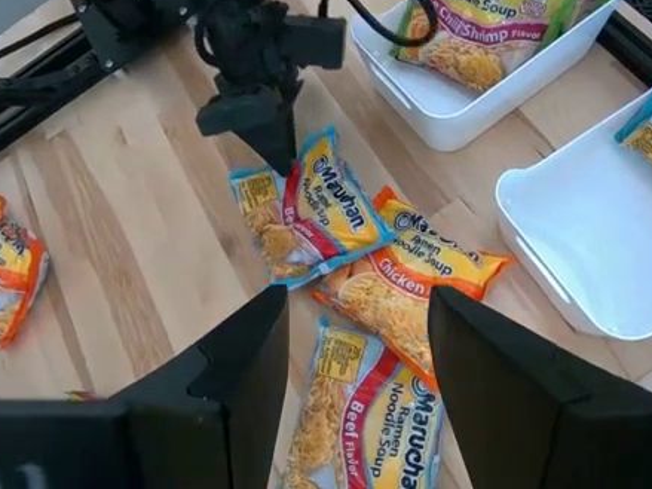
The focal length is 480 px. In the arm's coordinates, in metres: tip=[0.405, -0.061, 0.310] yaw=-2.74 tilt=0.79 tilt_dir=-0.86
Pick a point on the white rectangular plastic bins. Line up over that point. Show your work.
White rectangular plastic bins: at (645, 237)
Spot straight below the gripper: (442, 388)
Offset right in the picture ≈ 0.169 m
Offset up in the picture ≈ 0.112 m
Picture right, in the arm's axes = (cos(yaw), sin(yaw)) = (cos(-2.74), sin(-2.74)) = (-0.920, -0.391)
Picture up, in the arm's axes = (-sin(yaw), cos(yaw)) = (0.391, -0.920)
Move = offset right · picture right + offset up · picture up = 0.169 · (-0.920, -0.391) + 0.112 · (0.391, -0.920) = (-0.112, -0.169) m
Target = tip + move = (0.405, -0.061) + (-0.112, -0.169) = (0.293, -0.230) m
Length of the move = √((-0.112)² + (-0.169)²) = 0.203 m
Lined up to begin with (within 0.02 m)? 0.203 ≥ 0.02, so no
